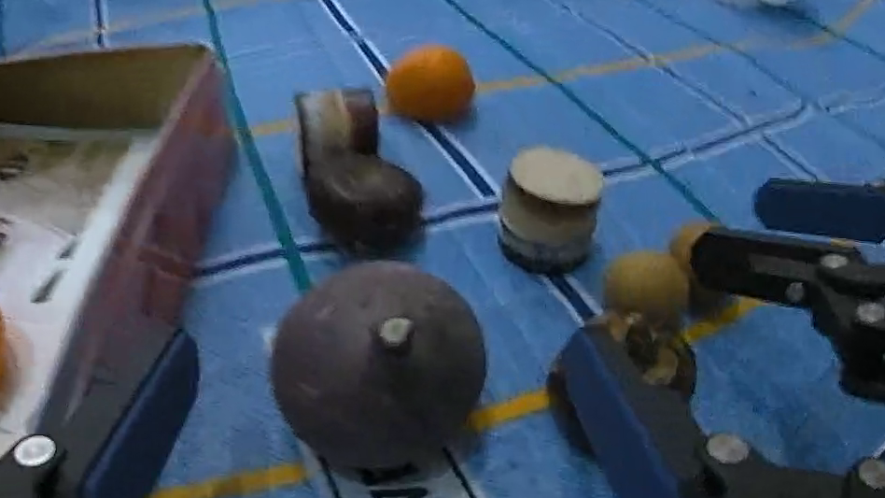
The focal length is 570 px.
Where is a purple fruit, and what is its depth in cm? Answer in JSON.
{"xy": [379, 355], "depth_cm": 10.6}
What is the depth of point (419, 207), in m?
0.192
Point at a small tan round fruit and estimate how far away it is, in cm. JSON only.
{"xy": [643, 284], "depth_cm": 15.3}
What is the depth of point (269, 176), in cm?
22.6
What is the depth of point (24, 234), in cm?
19.8
